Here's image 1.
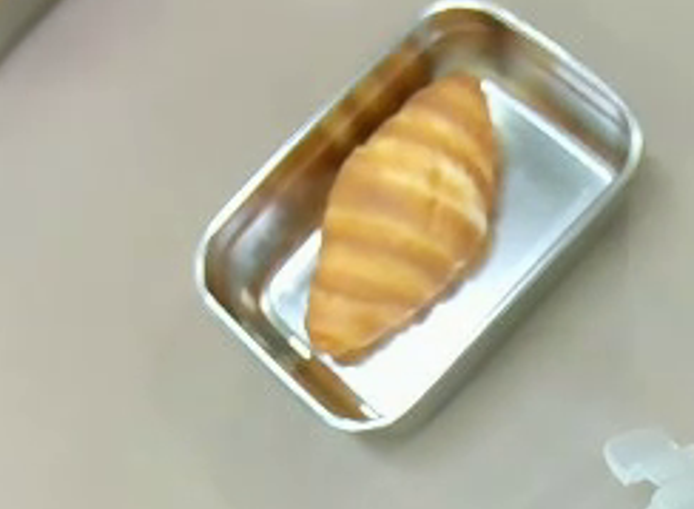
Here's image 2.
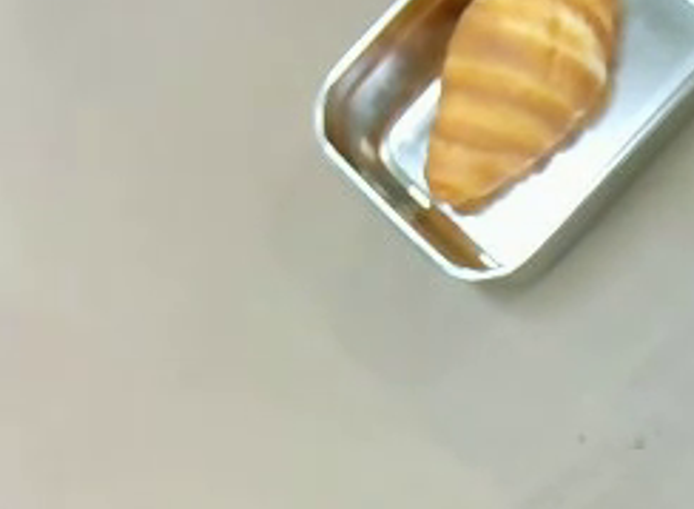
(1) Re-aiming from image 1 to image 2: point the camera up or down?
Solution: down
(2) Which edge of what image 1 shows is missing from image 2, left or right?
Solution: right
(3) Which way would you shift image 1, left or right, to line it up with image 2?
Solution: right
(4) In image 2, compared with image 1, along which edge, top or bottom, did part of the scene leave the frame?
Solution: top
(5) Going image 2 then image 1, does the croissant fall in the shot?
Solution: yes
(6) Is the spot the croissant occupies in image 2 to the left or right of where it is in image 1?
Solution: right
